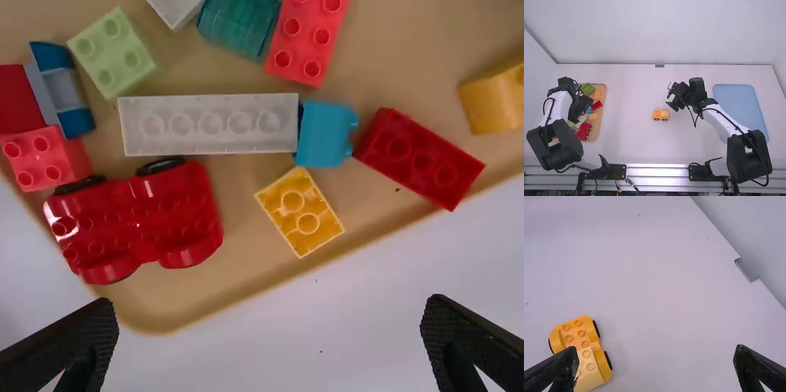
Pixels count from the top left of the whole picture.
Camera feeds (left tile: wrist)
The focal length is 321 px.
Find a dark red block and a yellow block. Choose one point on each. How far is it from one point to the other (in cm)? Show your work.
Dark red block: at (418, 158), depth ≈ 17.7 cm
Yellow block: at (300, 212), depth ≈ 18.6 cm
Offset in the image plane ≈ 7.2 cm
Depth offset = 18.6 − 17.7 = 0.9 cm
Total distance = √(offset in the image plane² + depth offset²) = √(7.2² + 0.9²) = 7.3 cm
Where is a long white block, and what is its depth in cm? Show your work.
Position in the image: (210, 124)
Opposite edges: (207, 95), (209, 154)
Apparent span = √((209 − 207)² + (154 − 95)²) = 59 px
True span ≈ 3.3 cm
Distance from the camera = focal length × true span ÷ apparent span = 321 × 3.3 ÷ 59 = 18.0 cm
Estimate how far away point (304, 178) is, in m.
0.181
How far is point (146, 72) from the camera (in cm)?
17.0
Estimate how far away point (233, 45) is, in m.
0.165
